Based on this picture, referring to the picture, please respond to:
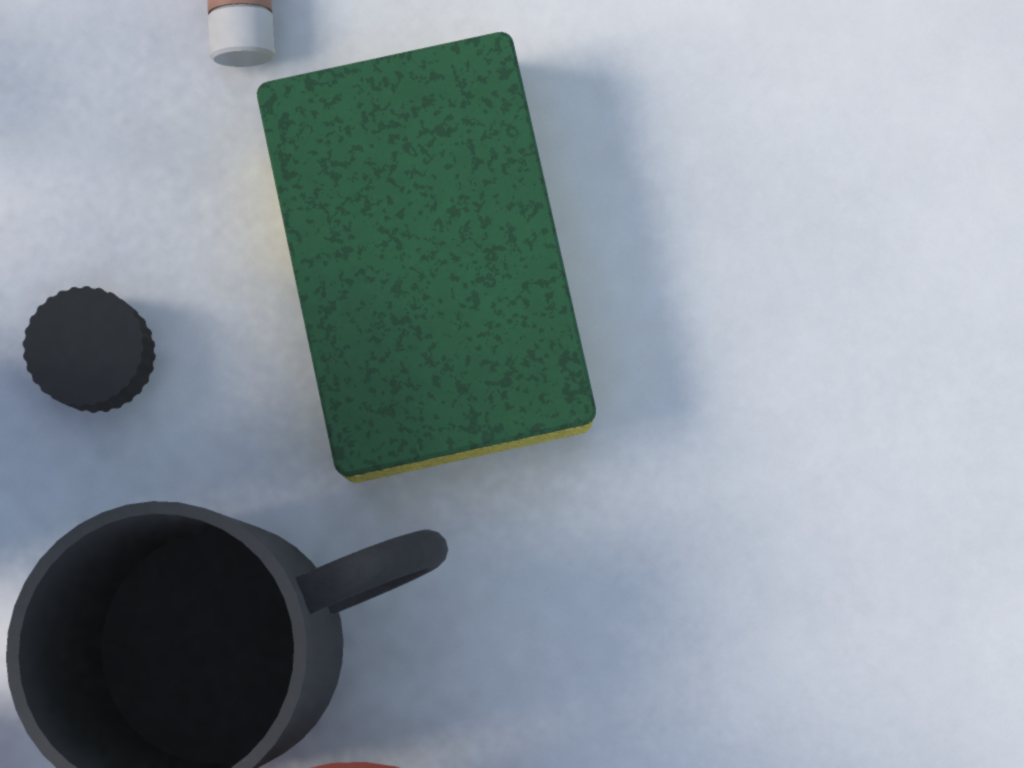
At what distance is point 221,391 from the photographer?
58.4cm

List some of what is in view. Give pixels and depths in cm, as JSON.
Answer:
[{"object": "mug", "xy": [187, 637], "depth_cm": 57.2}, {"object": "cap", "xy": [89, 349], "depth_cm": 56.6}]

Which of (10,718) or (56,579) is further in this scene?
(10,718)

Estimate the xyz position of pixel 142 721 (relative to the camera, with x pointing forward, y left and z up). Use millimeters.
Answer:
(569, 104, -95)

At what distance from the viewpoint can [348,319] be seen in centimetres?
55.3

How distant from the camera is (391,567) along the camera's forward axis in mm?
495

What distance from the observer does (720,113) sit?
1.945 ft

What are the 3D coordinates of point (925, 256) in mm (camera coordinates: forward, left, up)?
(588, -120, 37)

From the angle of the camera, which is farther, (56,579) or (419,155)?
(419,155)

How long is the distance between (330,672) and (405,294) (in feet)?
0.343

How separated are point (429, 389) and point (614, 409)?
0.202ft

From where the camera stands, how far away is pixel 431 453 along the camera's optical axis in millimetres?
549

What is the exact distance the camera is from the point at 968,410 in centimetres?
58.2

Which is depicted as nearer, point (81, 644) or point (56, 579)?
point (56, 579)

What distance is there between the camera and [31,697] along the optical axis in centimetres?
48.2

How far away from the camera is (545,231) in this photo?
55.6 centimetres

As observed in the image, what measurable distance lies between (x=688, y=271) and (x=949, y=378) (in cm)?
8.1

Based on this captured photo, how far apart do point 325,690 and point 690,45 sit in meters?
0.216
